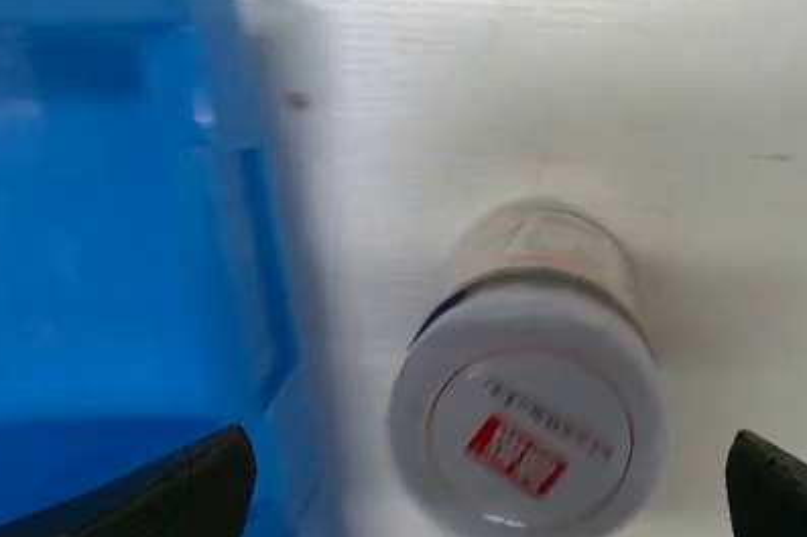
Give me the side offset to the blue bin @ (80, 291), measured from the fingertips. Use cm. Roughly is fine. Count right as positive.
-14
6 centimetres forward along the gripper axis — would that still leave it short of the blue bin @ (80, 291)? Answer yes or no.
Yes
